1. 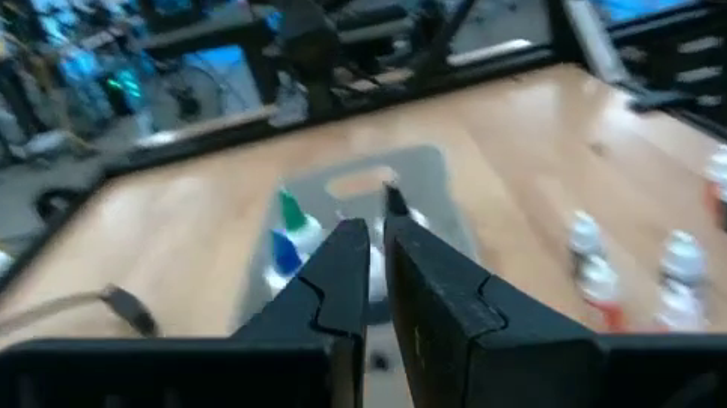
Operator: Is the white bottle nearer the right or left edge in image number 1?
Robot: Right.
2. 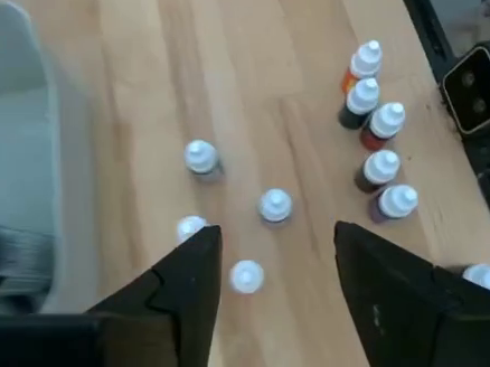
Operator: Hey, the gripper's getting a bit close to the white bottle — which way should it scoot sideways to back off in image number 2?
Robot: Left.
